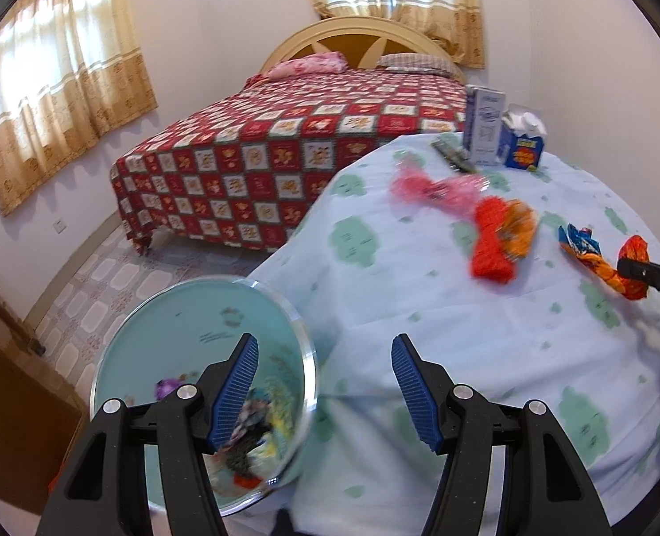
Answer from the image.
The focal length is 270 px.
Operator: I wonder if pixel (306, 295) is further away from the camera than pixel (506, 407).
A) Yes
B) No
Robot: A)
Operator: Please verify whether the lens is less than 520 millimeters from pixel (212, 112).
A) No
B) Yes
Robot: A)
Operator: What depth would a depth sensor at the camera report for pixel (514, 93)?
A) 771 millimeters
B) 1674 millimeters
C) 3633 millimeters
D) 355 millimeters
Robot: B)
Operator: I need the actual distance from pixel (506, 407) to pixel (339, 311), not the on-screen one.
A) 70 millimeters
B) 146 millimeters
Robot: B)
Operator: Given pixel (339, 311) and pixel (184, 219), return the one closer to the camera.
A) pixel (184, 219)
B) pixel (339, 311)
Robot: B)
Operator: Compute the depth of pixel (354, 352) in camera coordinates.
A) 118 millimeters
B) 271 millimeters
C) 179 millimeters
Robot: C)
